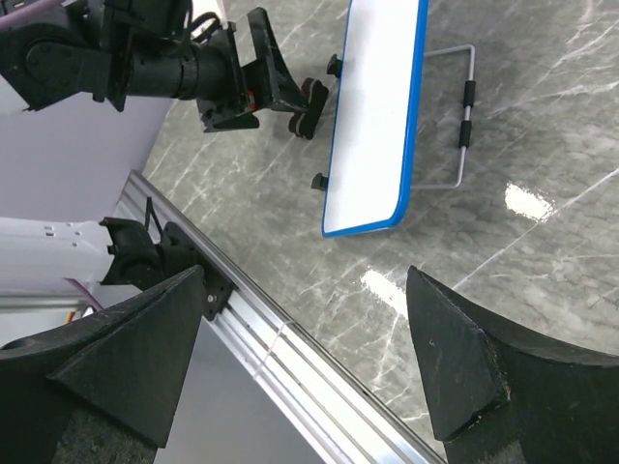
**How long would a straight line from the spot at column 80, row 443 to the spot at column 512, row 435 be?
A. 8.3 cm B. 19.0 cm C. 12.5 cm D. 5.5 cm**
A. 8.3 cm

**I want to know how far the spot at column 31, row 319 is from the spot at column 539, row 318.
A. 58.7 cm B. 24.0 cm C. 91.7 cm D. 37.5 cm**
C. 91.7 cm

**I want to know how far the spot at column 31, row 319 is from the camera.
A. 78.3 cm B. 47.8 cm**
A. 78.3 cm

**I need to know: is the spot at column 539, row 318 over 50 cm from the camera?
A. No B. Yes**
A. No

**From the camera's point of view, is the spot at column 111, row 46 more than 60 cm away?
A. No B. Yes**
A. No

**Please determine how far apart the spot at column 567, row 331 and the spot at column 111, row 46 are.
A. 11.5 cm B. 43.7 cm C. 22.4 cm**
B. 43.7 cm

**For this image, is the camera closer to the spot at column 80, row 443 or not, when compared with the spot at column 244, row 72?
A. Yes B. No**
A. Yes

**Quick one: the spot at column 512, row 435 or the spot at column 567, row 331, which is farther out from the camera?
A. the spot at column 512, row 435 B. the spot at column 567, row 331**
B. the spot at column 567, row 331

